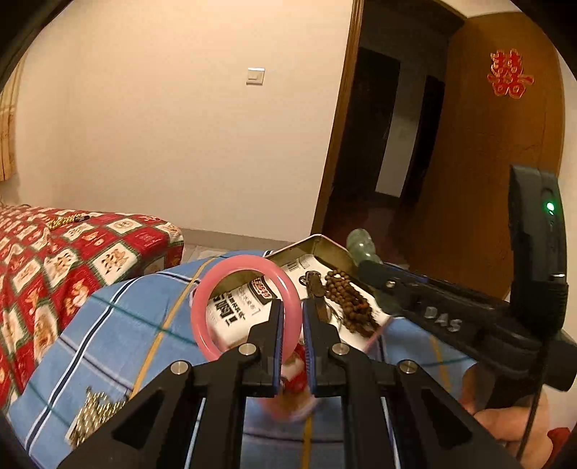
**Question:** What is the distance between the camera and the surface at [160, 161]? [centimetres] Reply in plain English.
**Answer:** The range from the camera to the surface at [160, 161] is 105.7 centimetres.

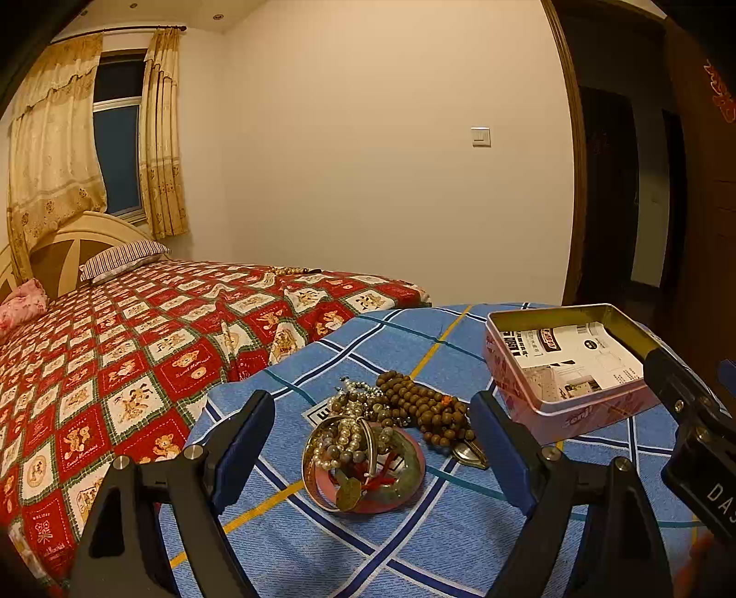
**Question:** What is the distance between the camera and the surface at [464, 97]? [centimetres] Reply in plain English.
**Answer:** The range from the camera to the surface at [464, 97] is 94.8 centimetres.

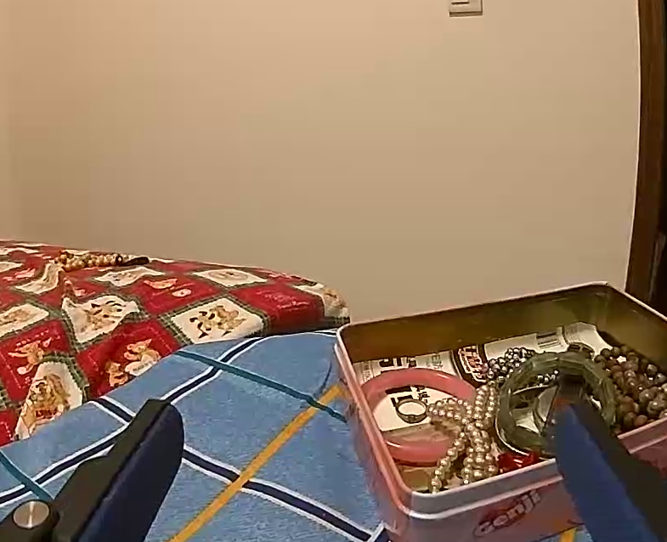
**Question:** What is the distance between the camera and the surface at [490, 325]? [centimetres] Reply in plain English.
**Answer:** The range from the camera to the surface at [490, 325] is 33.0 centimetres.

